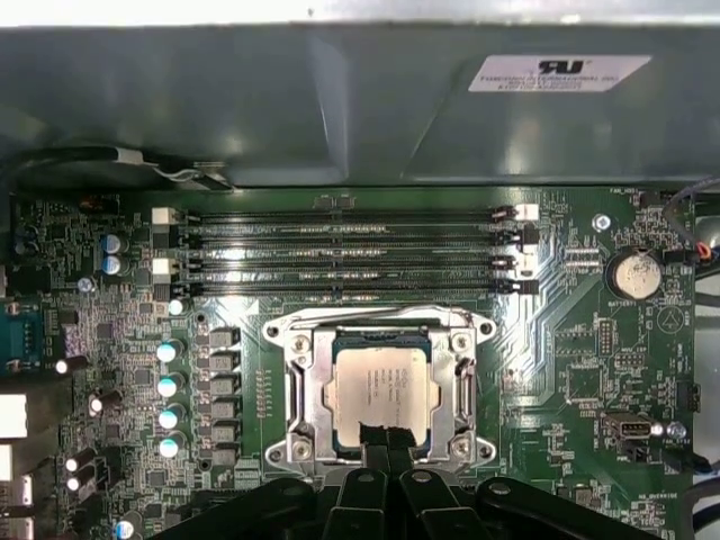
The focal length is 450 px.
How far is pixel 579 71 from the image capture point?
0.086 meters

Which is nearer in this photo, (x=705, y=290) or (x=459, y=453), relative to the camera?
(x=459, y=453)

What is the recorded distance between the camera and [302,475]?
0.201m

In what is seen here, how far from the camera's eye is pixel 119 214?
0.199 meters

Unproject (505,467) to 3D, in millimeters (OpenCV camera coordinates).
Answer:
(68, 88, 203)

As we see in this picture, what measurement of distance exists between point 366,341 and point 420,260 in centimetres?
4.3

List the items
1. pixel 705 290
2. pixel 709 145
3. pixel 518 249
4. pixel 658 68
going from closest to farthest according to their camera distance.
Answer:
1. pixel 658 68
2. pixel 709 145
3. pixel 518 249
4. pixel 705 290

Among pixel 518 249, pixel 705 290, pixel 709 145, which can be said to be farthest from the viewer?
pixel 705 290

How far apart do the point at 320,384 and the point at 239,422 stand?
0.139 ft

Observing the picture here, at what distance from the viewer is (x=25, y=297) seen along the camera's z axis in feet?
0.643

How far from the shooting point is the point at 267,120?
11.3cm

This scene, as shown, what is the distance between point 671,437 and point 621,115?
167 millimetres

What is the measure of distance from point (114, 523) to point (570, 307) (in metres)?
0.230

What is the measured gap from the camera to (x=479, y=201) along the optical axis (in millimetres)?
197

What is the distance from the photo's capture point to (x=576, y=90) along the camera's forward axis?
0.313 feet

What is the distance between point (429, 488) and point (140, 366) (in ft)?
0.488

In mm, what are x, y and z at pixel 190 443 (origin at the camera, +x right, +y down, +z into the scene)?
(-76, 76, 201)

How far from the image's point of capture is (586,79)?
8.9 cm

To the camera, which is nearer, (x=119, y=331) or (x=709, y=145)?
(x=709, y=145)

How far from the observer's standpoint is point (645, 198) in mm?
200

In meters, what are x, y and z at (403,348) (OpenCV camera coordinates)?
(0.019, 0.031, 0.193)

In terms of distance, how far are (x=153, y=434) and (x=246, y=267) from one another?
3.45 inches

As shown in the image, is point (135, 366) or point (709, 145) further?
point (135, 366)
